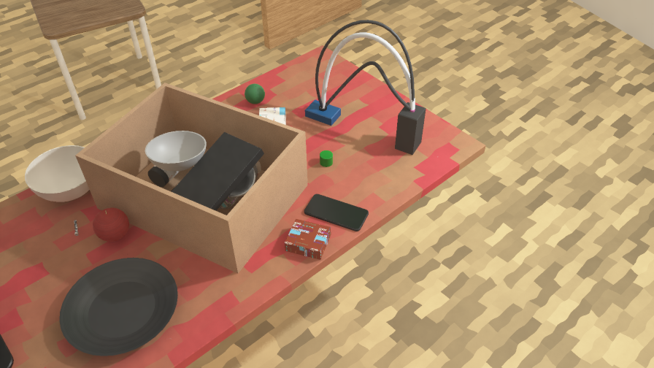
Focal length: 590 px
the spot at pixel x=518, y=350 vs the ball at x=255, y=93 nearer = The ball at x=255, y=93.
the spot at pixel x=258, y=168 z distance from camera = 1.4 meters.
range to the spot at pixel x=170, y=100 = 1.5 meters.
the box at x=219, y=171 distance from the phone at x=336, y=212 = 0.3 meters.
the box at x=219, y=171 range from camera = 1.3 meters.
